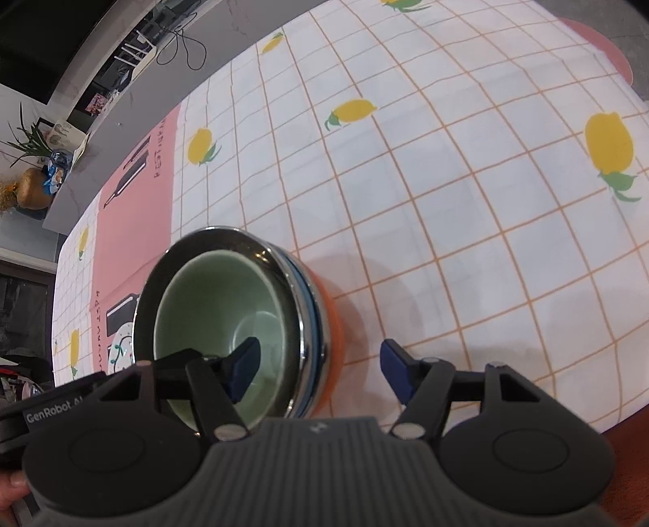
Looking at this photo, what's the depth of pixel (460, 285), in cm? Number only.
18.3

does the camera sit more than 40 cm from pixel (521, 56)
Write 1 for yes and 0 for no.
0

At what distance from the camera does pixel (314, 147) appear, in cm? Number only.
26.4

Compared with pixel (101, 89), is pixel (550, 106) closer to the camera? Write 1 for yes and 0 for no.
1

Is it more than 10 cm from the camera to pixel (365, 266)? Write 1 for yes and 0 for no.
1

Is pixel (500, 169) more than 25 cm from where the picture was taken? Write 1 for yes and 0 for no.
0

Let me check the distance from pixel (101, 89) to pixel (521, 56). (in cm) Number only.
205.8

